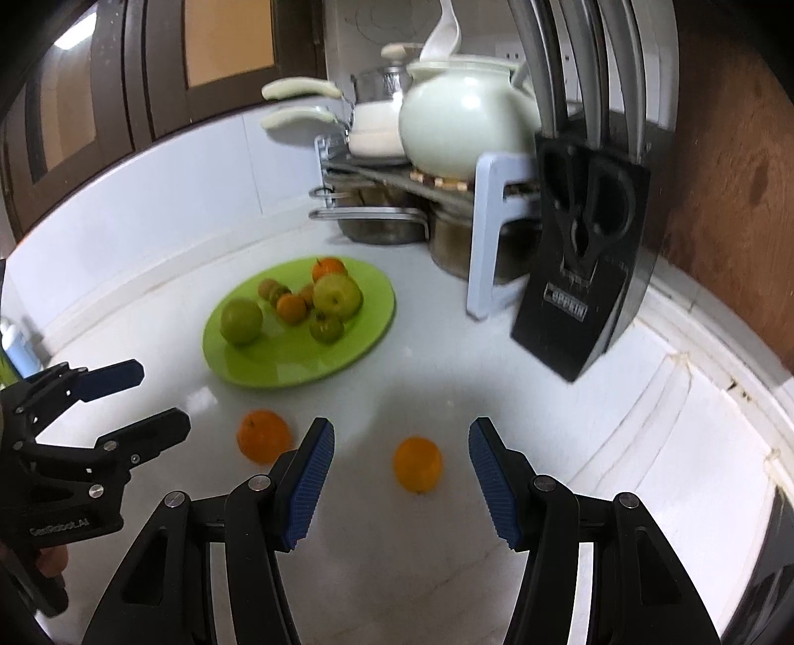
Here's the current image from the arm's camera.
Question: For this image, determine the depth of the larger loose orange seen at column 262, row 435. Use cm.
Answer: 19.0

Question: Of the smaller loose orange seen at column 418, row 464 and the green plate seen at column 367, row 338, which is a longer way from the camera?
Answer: green plate

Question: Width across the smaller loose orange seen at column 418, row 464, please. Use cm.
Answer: 3.3

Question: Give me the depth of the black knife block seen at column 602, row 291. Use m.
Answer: 0.192

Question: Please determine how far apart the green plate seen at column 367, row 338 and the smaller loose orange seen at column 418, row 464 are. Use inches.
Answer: 5.2

